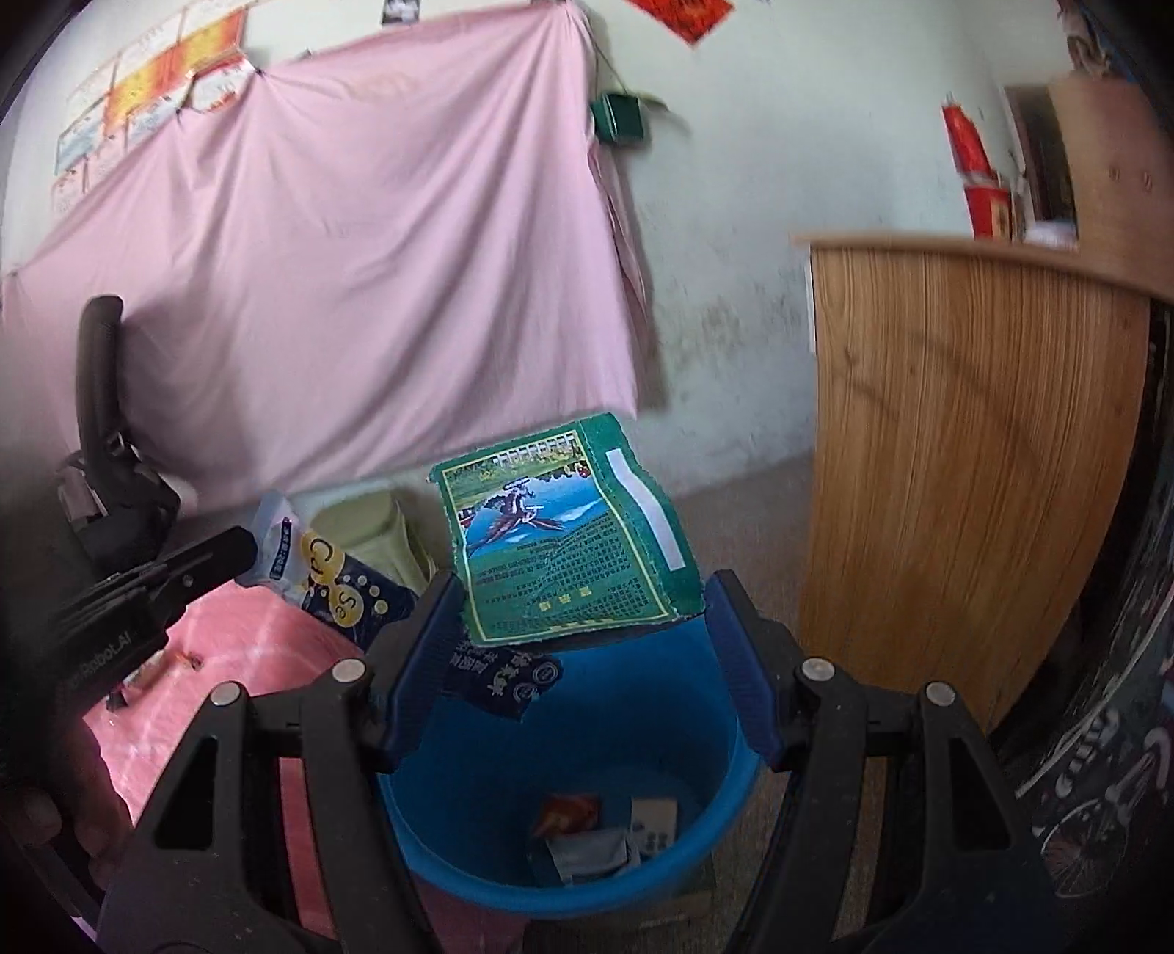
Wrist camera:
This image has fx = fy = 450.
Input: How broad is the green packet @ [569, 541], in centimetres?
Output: 6.4 centimetres
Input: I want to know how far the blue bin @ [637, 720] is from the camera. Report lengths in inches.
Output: 15.4 inches
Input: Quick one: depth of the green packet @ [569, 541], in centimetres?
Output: 12.4 centimetres
